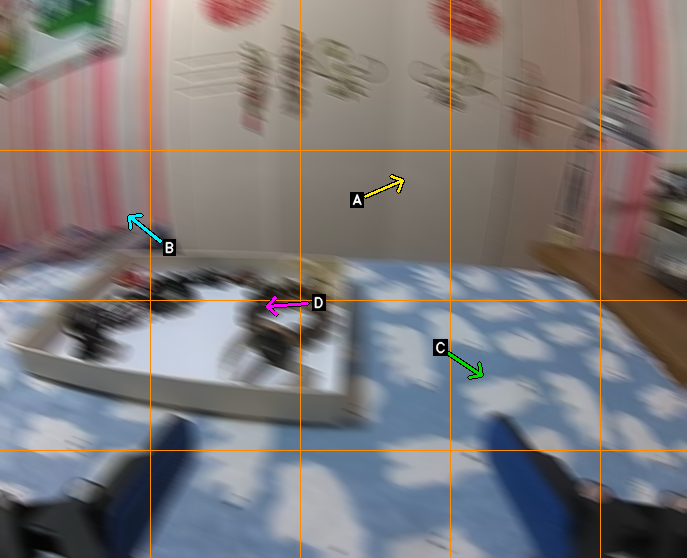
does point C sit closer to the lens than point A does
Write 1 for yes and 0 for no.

1

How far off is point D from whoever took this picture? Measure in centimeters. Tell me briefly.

The depth of point D is 37.7 centimetres.

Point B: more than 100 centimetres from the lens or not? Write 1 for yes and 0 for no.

1

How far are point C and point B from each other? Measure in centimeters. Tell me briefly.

From point C to point B it is 197.3 centimetres.

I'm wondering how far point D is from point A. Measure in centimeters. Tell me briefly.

The direct distance between point A and point D works out to 90.1 centimetres.

